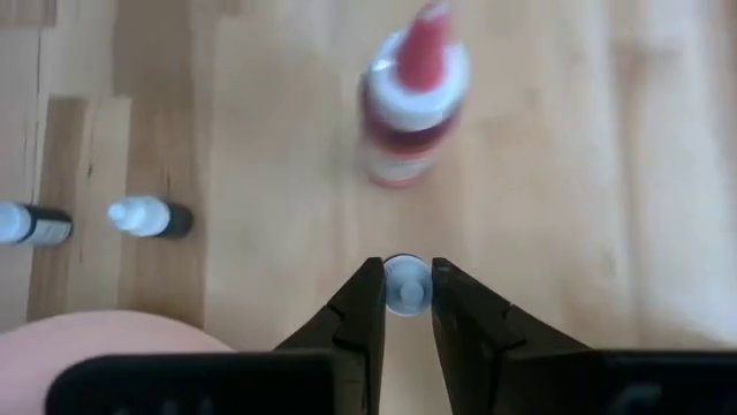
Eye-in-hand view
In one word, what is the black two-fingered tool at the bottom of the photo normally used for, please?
Grasping

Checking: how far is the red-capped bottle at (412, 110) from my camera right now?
about 0.107 m

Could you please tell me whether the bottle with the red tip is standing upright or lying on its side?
Standing upright

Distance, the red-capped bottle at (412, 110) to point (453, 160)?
about 0.098 m

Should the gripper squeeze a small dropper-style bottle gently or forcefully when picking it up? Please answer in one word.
Gently

